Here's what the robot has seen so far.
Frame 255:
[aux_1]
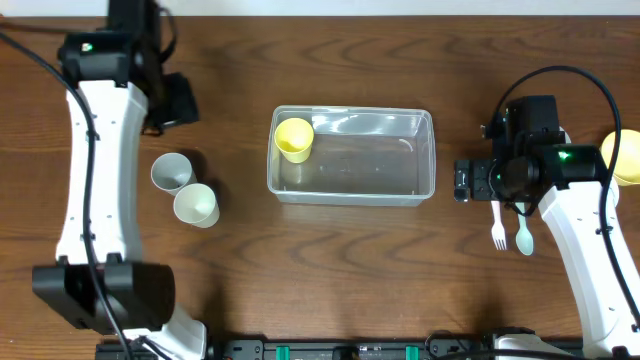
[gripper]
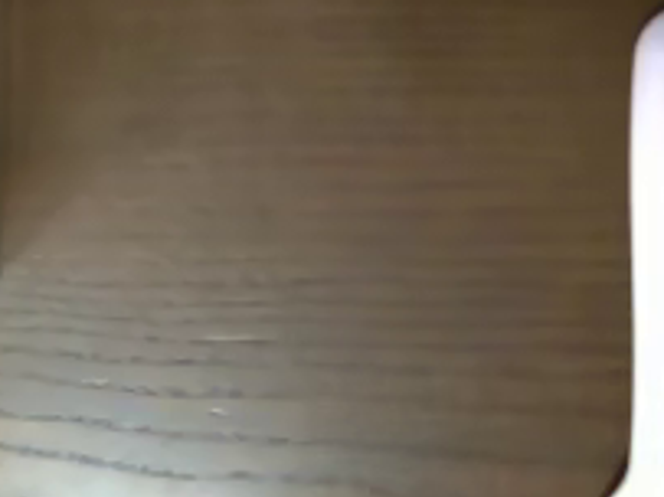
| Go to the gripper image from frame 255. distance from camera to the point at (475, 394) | 0.246 m |
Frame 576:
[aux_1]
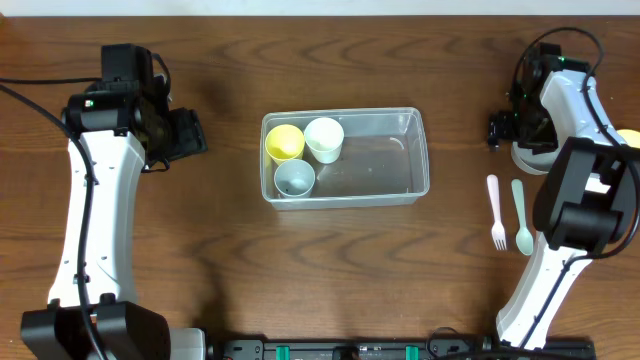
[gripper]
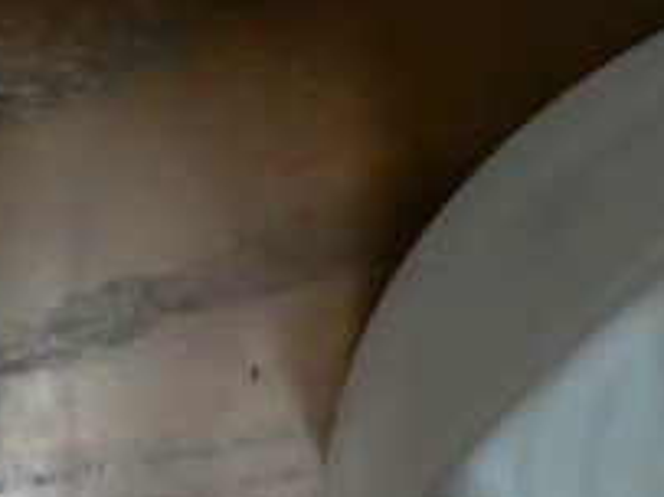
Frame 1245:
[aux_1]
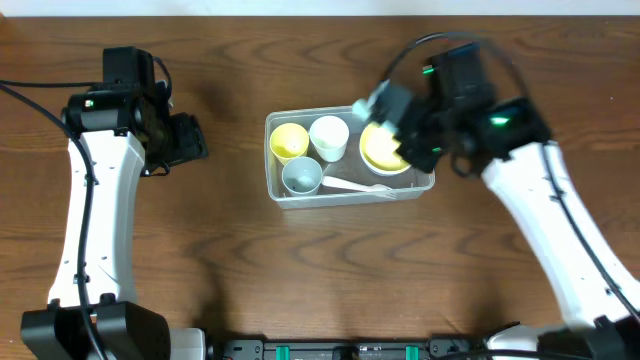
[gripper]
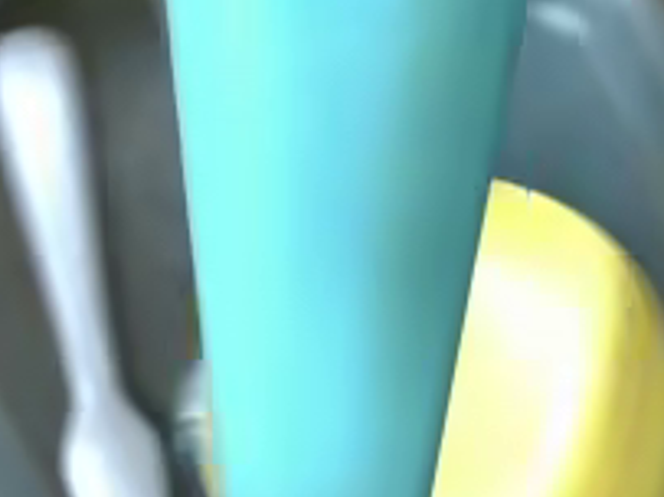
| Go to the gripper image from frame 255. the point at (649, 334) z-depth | 0.240 m |
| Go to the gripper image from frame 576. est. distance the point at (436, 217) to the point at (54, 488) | 0.049 m |
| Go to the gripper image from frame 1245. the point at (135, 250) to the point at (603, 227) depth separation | 0.043 m |
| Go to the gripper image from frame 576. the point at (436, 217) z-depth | 0.102 m |
